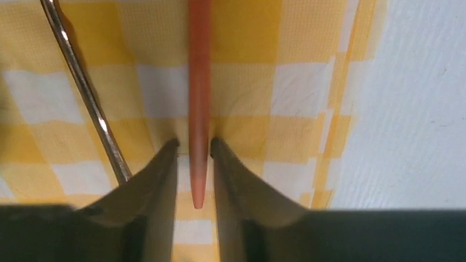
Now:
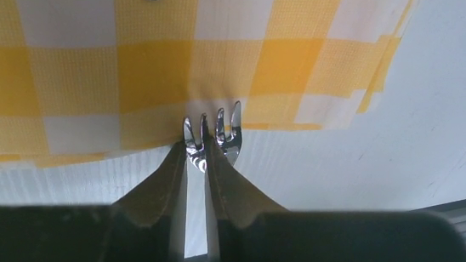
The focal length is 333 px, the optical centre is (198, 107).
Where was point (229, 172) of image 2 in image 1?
on the gripper
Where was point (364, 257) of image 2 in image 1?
on the gripper
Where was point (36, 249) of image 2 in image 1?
on the gripper
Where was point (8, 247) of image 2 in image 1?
on the gripper
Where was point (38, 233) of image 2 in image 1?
on the gripper
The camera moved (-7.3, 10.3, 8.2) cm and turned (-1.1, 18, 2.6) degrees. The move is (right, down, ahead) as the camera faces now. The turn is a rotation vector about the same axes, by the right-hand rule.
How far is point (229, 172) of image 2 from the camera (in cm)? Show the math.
Same point in image 1: it moves with the camera, so can't triangulate
Depth: about 10.4 cm
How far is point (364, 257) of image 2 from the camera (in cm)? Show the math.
Same point in image 1: it moves with the camera, so can't triangulate
Depth: about 3.1 cm
